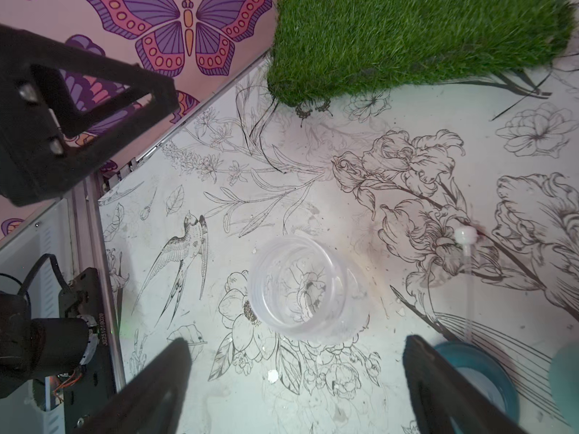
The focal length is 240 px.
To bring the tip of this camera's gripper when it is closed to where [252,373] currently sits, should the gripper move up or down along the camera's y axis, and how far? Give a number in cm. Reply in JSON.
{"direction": "down", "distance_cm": 10.7}

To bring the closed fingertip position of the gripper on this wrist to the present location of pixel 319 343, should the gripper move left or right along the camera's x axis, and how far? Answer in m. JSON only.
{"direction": "right", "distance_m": 0.028}

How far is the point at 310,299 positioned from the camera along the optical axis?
26.7 cm

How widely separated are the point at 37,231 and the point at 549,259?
2.530ft

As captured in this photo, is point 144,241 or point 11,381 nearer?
point 11,381

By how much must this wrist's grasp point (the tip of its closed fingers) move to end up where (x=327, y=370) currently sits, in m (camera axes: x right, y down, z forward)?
(0.034, 0.091, 0.144)

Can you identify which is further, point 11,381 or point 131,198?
point 131,198

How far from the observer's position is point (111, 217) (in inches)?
16.95

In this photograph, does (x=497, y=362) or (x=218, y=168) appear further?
(x=218, y=168)

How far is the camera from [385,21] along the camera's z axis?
0.301m

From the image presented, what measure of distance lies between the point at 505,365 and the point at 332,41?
0.376 metres

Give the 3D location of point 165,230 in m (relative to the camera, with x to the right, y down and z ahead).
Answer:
(-0.186, 0.020, 0.375)

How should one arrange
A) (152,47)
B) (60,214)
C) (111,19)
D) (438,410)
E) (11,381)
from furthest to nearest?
(60,214)
(152,47)
(111,19)
(11,381)
(438,410)

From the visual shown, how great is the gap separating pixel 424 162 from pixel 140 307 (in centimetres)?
40.6

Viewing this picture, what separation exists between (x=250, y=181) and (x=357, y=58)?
19.8 cm

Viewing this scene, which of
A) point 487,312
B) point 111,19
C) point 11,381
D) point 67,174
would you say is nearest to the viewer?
point 67,174

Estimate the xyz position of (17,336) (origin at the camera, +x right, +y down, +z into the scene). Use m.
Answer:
(-0.290, 0.119, 0.270)

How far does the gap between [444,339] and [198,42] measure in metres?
0.545

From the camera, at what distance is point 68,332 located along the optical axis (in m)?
0.316

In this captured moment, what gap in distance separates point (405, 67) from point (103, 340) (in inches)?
19.79

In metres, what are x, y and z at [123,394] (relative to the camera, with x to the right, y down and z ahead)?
(-0.046, 0.046, 0.070)

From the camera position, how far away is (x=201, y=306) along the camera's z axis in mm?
313

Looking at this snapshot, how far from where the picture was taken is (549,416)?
17.8cm

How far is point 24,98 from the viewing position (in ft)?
0.325

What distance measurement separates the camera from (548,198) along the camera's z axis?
0.220m

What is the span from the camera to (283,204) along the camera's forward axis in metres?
0.317

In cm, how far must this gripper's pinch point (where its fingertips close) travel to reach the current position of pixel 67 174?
12.5
